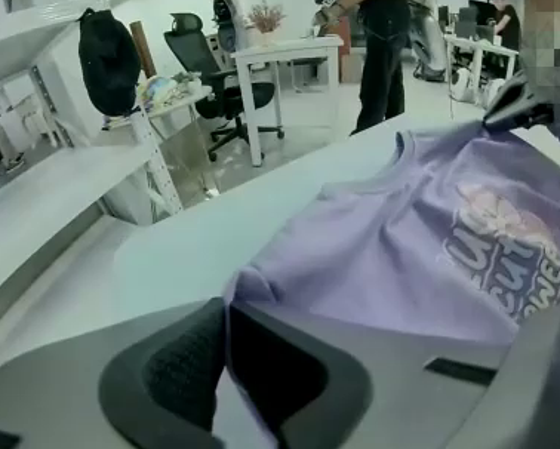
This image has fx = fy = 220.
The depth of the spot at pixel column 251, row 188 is 10.7 in.
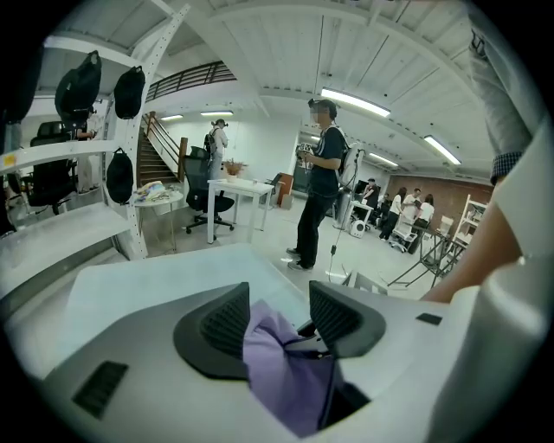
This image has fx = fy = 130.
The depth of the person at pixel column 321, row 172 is 40.4 in.
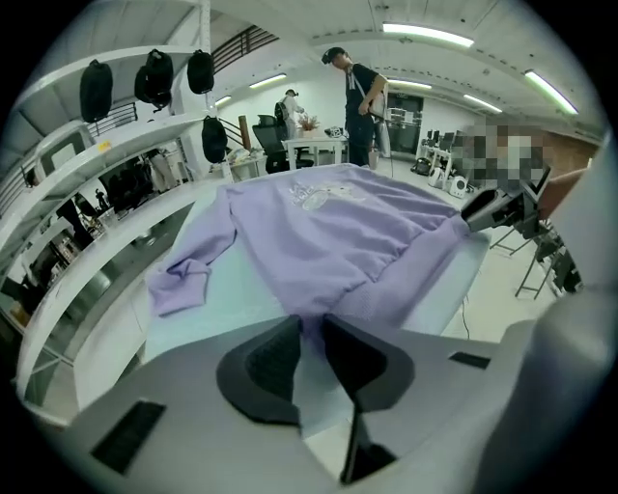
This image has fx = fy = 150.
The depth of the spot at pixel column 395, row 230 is 7.3 in.
